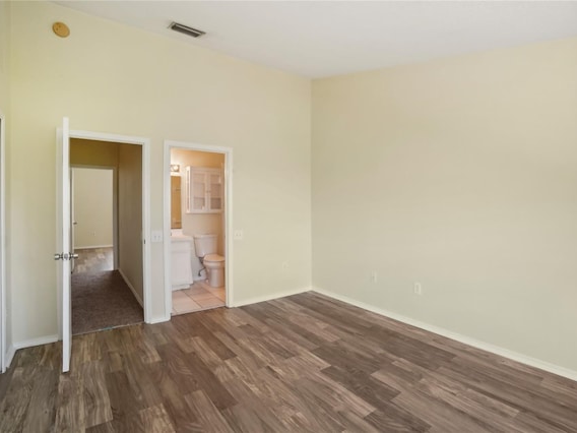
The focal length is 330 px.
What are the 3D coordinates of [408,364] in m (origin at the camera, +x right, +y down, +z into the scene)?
(1.07, 1.31, 2.88)

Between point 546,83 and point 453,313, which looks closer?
point 546,83

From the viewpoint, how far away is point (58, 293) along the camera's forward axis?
3.30m

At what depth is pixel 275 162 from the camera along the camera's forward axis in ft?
15.7

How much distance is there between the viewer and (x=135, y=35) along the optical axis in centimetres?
361

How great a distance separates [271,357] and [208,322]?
45.1 inches

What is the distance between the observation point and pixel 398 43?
3.32 meters

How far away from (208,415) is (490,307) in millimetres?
2707

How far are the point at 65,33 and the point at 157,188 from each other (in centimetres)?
170

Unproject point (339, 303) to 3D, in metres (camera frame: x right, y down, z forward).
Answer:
(0.72, 1.22, 4.58)

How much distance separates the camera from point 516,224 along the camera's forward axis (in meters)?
2.96

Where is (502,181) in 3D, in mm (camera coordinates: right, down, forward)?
(2022, -331, 3036)

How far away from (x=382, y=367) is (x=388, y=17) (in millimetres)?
3073

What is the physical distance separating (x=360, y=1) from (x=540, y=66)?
5.52ft

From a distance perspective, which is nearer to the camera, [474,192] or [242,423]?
[242,423]

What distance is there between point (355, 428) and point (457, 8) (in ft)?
10.5

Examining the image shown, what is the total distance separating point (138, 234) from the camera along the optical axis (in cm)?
479

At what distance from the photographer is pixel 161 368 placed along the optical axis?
2.84 m

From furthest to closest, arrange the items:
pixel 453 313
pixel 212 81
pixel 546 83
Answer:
1. pixel 212 81
2. pixel 453 313
3. pixel 546 83

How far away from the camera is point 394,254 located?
13.1 feet

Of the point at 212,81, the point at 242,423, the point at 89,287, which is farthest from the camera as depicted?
the point at 89,287

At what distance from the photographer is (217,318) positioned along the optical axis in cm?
401
